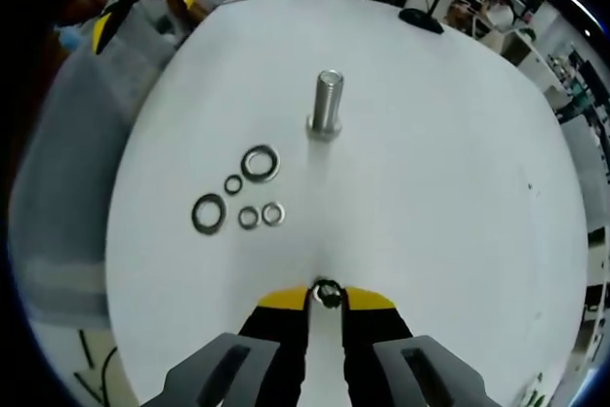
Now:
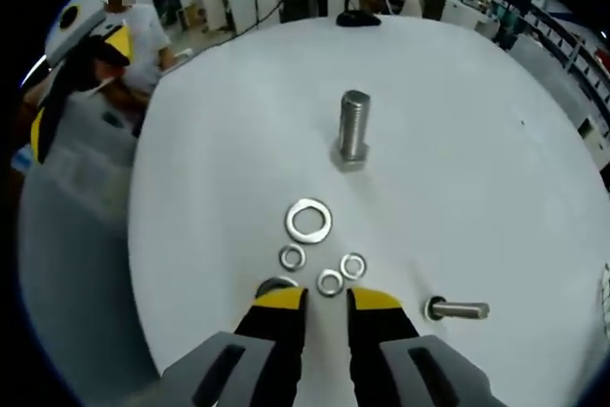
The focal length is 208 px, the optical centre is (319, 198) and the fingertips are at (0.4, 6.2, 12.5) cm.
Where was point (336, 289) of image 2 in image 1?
[252, 224]
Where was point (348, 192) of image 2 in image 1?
[305, 156]
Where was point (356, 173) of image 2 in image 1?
[321, 144]
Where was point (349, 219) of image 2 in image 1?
[293, 176]
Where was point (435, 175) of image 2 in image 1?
[397, 180]
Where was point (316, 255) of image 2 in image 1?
[252, 190]
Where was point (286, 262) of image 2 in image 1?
[229, 186]
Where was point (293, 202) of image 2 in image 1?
[258, 145]
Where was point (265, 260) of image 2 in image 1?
[216, 178]
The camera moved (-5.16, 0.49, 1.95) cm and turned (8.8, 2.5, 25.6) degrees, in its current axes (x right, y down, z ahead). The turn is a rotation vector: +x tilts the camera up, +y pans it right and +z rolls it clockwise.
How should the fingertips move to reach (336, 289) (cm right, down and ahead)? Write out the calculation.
In image 1: (252, 224)
Lens distortion: small
With the camera's turn undone = (252, 224) rotated by (-8.8, -2.5, -25.6) degrees = (265, 287)
Disparity in x = 265 - 336 = -71 px
Pixels from centre = 265 - 319 = -54 px
Depth = (focal length * move right - pixels from centre * move ahead) / disparity = (208 * (-5.16) - (-54) * 1.95) / (-71) = (-1073.28 - (-105.3)) / (-71) = -967.98 / (-71) = 13.6 cm
Right of the camera ~ 1.2 cm
Down from the camera ~ 6.4 cm
Offset = (right, down, depth) - fingertips = (1.2, 6.4, 13.6) - (0.4, 6.2, 12.5) = (0.8, 0.2, 1.1) cm
Between the fingers? maybe
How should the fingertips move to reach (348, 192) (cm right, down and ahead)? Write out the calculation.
In image 1: (305, 156)
Lens distortion: small
With the camera's turn undone = (305, 156) rotated by (-8.8, -2.5, -25.6) degrees = (287, 199)
Disparity in x = 287 - 348 = -61 px
Pixels from centre = 287 - 319 = -32 px
Depth = (focal length * move right - pixels from centre * move ahead) / disparity = (208 * (-5.16) - (-32) * 1.95) / (-61) = (-1073.28 - (-62.4)) / (-61) = -1010.88 / (-61) = 16.6 cm
Right of the camera = (x - centre x) * depth / focal length = (348 - 319) * 16.6 / 208 = 2.3 cm
Down from the camera = (y - centre y) * depth / focal length = (192 - 198) * 16.6 / 208 = -0.5 cm
Offset = (right, down, depth) - fingertips = (2.3, -0.5, 16.6) - (0.4, 6.2, 12.5) = (1.9, -6.7, 4.1) cm
Between the fingers? no
